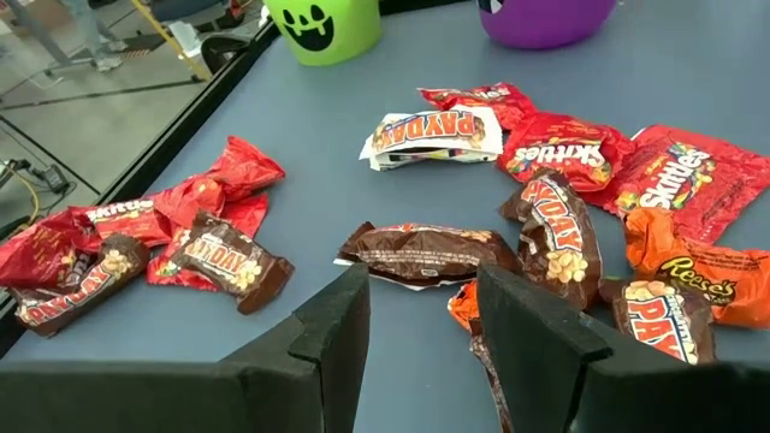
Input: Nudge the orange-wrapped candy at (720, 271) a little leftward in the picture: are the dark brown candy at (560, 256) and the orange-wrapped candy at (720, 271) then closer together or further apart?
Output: Closer together.
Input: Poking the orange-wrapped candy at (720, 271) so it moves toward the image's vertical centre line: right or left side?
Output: Right.
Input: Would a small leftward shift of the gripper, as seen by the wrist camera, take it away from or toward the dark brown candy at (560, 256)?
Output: Away from.
